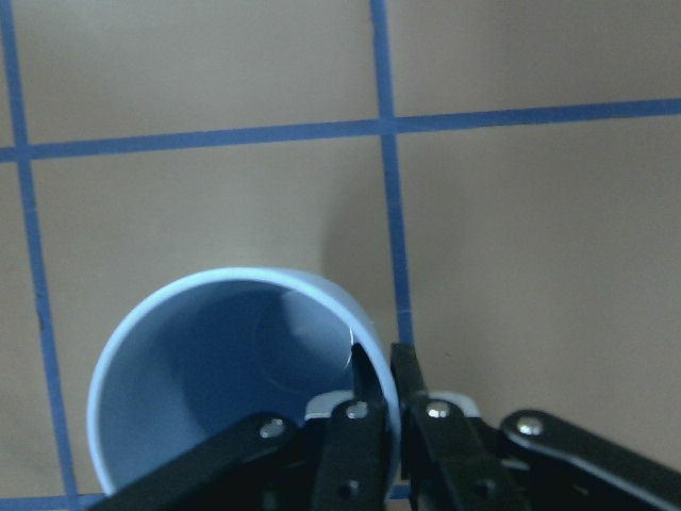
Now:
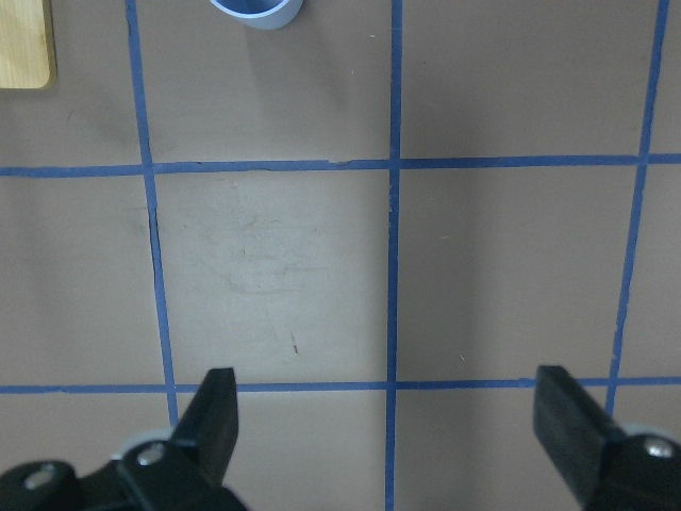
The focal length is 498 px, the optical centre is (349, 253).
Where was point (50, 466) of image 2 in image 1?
on the gripper
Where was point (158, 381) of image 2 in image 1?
out of view
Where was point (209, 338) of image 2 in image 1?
out of view
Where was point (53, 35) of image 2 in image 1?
out of view
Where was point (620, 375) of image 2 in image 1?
out of view
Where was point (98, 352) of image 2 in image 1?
out of view
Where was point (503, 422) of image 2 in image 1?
out of view
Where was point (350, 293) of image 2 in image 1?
out of view
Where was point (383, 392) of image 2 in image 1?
out of view
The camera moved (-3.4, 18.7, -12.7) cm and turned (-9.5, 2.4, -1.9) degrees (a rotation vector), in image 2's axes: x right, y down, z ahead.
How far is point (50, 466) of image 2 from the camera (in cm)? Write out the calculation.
In image 1: it moves with the camera, so can't triangulate
Depth ≈ 9.4 cm
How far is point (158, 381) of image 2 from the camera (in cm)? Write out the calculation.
In image 1: out of view, so can't triangulate
Depth ≈ 53.6 cm
